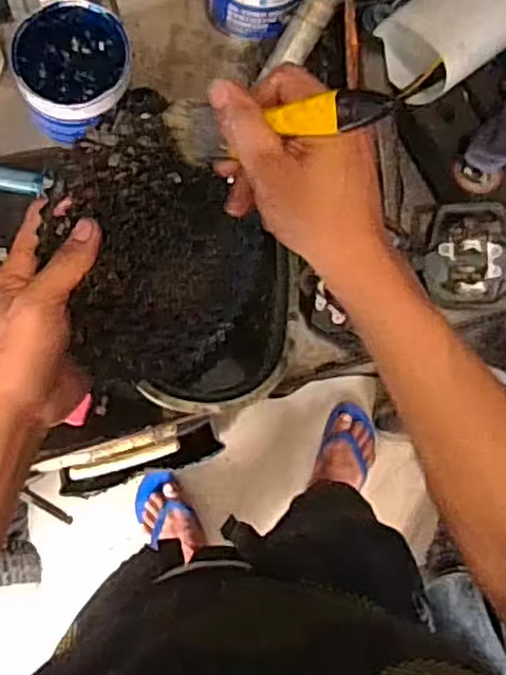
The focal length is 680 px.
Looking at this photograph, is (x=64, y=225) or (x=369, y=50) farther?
(x=369, y=50)

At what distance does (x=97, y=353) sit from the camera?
44.9cm

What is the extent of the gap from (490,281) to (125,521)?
963mm

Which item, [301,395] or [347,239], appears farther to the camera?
[301,395]

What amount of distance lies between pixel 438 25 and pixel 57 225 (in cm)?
36.8

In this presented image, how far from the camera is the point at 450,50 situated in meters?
0.556

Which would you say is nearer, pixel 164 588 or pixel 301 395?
pixel 164 588

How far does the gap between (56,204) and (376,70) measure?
311 millimetres

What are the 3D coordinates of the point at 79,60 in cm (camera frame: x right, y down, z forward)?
(-15.9, -25.6, 59.3)

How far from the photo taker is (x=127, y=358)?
46.8 cm

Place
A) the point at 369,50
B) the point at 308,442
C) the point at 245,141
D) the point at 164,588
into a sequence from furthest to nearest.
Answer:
the point at 308,442 > the point at 369,50 > the point at 164,588 > the point at 245,141

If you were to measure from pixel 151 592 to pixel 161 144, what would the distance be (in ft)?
1.010

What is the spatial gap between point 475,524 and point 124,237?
0.258 metres

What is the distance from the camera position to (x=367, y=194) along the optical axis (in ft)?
1.281

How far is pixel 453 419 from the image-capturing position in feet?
1.286

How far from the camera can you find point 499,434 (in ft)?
1.288

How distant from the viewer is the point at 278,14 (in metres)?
0.607

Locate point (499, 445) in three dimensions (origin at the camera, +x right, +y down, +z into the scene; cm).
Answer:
(12.9, 5.5, 39.0)

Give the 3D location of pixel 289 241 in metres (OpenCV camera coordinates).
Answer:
(0.021, -0.058, 0.402)

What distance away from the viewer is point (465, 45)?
55.8cm

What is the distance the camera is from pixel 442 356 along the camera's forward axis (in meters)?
0.392

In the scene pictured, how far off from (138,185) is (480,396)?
23.8cm

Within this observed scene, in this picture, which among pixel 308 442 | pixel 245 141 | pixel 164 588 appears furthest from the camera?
pixel 308 442
